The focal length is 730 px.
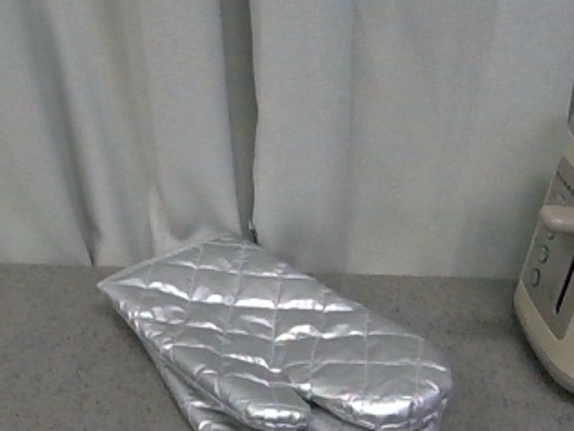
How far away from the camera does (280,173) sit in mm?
627

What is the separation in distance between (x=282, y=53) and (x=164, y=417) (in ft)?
0.95

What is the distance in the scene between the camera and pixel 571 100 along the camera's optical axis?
0.64 metres

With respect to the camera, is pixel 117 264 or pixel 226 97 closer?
pixel 226 97

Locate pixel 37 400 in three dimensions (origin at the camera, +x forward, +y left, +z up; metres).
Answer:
(0.503, 0.182, -0.135)

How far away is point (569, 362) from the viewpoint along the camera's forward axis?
0.54 meters

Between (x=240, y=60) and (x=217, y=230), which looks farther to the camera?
(x=217, y=230)

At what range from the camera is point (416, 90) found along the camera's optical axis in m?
0.62

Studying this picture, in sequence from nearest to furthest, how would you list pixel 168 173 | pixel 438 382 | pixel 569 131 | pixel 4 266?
pixel 438 382
pixel 569 131
pixel 168 173
pixel 4 266

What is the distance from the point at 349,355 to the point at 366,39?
0.832 ft

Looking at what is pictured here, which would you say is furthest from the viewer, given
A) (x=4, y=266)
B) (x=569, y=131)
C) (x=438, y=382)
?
(x=4, y=266)

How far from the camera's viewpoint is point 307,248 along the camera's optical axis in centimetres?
67.8

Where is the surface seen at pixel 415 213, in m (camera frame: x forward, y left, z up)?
(0.680, -0.115, 0.000)

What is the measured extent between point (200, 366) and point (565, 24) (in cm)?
37.8

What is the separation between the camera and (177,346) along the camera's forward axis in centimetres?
51.6

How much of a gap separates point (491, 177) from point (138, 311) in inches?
12.87

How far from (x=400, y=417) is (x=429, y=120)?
0.27 metres

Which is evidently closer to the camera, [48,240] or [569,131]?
[569,131]

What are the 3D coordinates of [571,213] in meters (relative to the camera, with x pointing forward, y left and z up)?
(0.513, -0.190, 0.000)

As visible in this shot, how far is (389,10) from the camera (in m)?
0.59

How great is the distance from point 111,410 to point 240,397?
10.9 centimetres

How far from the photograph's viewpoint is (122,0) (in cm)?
57.9

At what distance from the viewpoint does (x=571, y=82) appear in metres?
0.61
